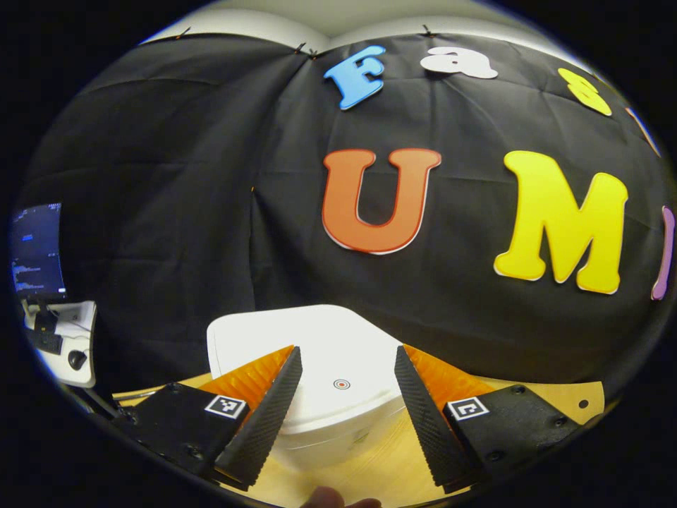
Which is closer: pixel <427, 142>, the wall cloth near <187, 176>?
Pixel <427, 142> is in front.
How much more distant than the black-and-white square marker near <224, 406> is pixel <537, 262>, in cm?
By about 24.1 centimeters.
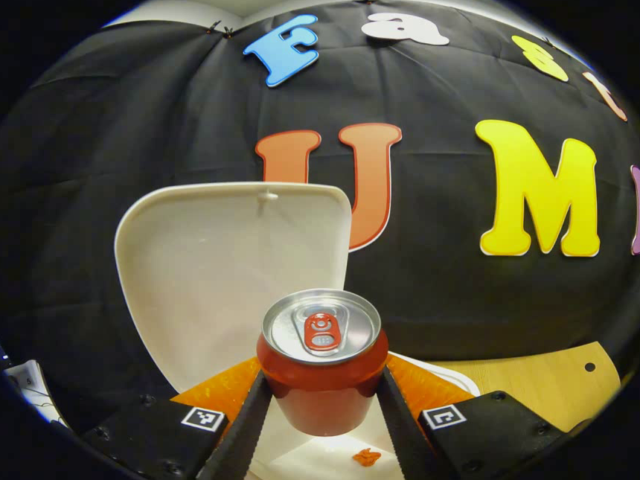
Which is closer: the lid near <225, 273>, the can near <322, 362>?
The can is in front.
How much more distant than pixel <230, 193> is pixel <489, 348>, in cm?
By about 24.2 centimeters.
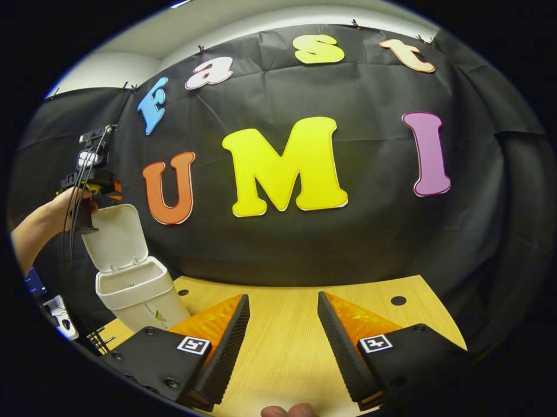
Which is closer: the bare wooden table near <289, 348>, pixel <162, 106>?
The bare wooden table near <289, 348> is in front.
